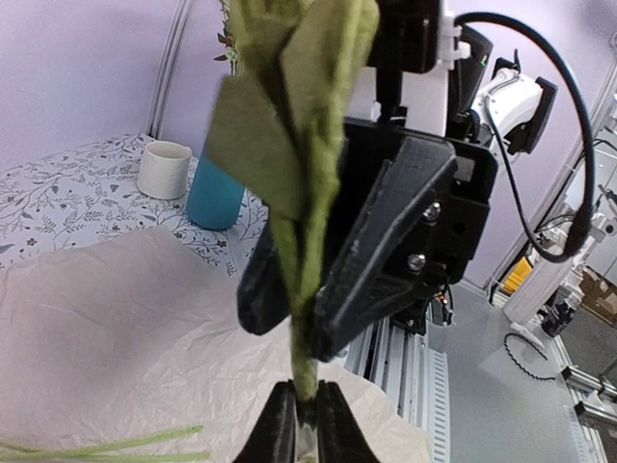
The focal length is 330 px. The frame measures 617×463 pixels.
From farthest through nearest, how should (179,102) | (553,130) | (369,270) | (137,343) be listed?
(179,102), (553,130), (137,343), (369,270)

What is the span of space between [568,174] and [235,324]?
753 millimetres

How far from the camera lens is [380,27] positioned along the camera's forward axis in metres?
0.10

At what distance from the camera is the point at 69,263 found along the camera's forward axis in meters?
0.36

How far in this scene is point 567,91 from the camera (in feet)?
1.74

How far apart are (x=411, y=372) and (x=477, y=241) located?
0.38 meters

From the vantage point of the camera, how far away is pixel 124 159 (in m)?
0.66

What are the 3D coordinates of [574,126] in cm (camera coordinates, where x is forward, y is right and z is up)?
(55.3, 61.3, 23.0)

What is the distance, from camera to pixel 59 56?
45.2 cm

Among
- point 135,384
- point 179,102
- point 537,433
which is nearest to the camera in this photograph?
point 135,384

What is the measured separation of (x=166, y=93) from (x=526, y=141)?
86.0 cm

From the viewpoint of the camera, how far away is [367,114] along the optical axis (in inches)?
5.31

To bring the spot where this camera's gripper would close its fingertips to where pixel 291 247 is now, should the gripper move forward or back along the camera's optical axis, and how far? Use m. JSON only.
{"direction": "back", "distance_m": 0.023}

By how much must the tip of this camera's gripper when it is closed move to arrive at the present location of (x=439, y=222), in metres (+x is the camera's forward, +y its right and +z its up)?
(0.035, 0.055, 0.054)

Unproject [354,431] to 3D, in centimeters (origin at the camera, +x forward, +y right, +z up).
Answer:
(6.5, 1.1, -4.7)

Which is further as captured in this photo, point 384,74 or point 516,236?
point 516,236

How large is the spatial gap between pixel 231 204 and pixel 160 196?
15.1 centimetres

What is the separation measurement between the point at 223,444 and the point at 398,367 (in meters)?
0.28

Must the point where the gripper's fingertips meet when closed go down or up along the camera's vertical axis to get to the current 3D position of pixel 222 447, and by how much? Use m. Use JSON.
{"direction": "down", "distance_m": 0.159}

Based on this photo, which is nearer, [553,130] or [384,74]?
[384,74]

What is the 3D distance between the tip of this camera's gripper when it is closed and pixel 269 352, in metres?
0.29

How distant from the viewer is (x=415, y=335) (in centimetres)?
51.6

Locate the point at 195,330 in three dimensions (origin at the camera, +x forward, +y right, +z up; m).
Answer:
(0.362, -0.131, -0.122)

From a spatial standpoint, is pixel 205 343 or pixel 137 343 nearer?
pixel 137 343

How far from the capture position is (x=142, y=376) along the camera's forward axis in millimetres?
287

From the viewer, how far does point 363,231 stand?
8.1 centimetres

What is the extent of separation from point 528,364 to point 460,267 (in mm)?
632
